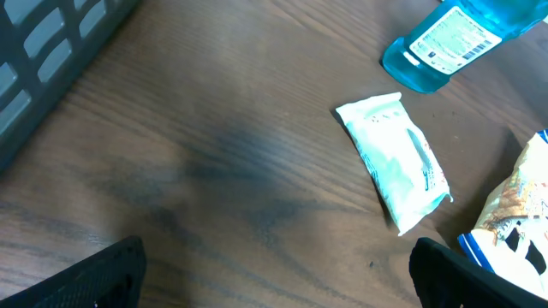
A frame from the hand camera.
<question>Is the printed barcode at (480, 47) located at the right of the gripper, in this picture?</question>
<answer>yes</answer>
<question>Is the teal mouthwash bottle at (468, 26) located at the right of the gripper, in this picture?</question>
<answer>yes</answer>
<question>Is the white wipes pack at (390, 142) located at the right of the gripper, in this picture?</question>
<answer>yes</answer>
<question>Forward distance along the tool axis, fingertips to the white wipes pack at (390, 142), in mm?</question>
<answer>151 millimetres</answer>
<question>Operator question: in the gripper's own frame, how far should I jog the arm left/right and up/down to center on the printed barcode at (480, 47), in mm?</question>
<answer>right: 196 millimetres, up: 49 millimetres</answer>
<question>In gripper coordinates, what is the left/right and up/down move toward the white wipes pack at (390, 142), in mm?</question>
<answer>right: 101 millimetres, down: 24 millimetres</answer>
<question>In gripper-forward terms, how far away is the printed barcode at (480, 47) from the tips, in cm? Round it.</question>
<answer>21 centimetres</answer>
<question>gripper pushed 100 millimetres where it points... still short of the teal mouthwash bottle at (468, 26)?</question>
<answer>yes</answer>
